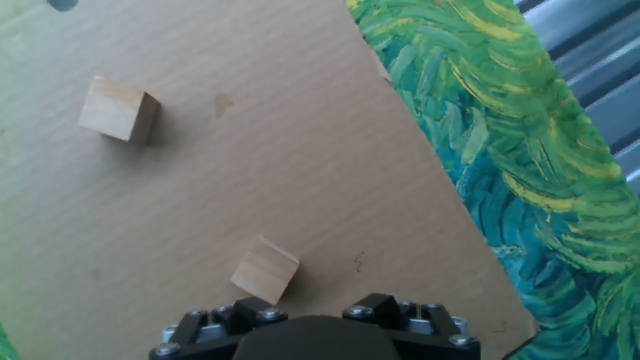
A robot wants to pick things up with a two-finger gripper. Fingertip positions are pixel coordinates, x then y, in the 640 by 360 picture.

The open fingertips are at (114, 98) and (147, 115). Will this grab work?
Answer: No

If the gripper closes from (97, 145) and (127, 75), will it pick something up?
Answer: Yes

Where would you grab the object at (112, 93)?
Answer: [[66, 152], [183, 74]]

